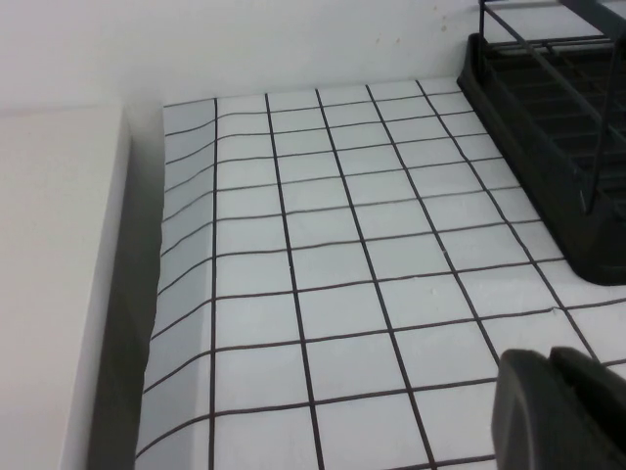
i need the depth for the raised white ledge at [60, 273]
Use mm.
385 mm, roughly.

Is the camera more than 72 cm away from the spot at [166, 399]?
no

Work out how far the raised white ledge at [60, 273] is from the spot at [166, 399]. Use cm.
Straight line: 13.0 cm.

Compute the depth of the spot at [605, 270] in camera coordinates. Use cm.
Looks like 35.2 cm.

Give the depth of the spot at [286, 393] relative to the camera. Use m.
Looks like 0.310 m.

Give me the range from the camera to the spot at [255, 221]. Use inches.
16.7 in from the camera.

